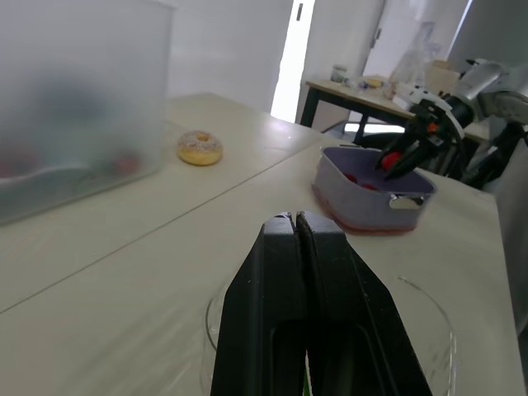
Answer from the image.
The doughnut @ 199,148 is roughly 75 mm across.
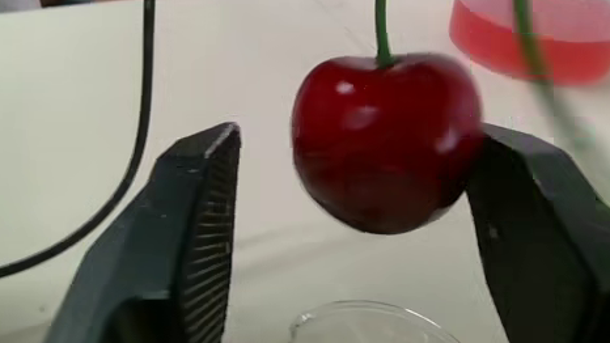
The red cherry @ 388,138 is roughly 31 mm across.
